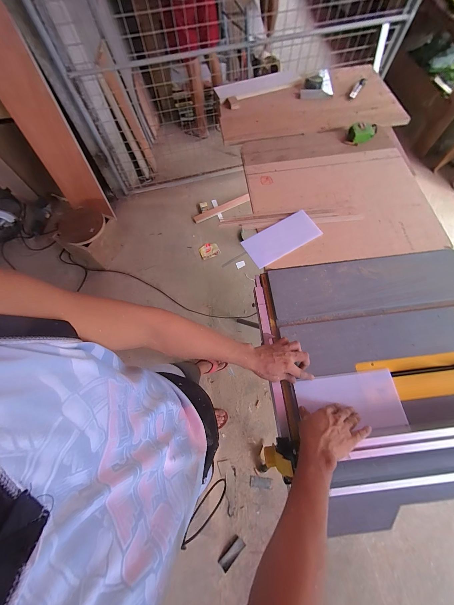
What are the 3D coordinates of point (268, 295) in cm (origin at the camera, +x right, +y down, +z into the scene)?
(11.8, -2.1, 66.3)

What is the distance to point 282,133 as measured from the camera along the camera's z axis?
2.988 feet

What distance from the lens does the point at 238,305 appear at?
156.1 cm

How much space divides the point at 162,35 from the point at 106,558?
171.9 cm

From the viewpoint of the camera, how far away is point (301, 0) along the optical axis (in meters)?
1.085

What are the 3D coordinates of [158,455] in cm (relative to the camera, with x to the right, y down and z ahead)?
(-9.0, 20.3, 30.4)

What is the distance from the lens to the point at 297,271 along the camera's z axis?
672 mm

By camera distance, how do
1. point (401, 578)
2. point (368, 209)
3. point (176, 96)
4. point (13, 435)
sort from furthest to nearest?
point (176, 96)
point (401, 578)
point (368, 209)
point (13, 435)

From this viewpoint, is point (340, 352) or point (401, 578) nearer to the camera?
point (340, 352)

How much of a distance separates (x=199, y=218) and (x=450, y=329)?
164.7 centimetres

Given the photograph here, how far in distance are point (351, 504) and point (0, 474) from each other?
1.877 feet

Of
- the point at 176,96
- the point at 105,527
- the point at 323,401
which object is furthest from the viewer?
the point at 176,96

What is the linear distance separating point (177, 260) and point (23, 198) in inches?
48.83

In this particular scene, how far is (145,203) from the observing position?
1.809 metres

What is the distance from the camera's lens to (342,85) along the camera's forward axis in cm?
100.3

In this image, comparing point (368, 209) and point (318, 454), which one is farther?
point (368, 209)

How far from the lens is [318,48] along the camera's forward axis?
1258mm

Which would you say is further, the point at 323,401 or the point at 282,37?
the point at 282,37

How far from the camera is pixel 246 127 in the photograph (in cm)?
92.6

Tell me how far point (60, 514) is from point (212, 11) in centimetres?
181.2

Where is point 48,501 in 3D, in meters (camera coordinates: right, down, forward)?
(-0.119, 0.133, 0.153)

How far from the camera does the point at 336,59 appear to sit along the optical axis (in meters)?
1.322

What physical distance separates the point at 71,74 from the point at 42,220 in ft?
3.090
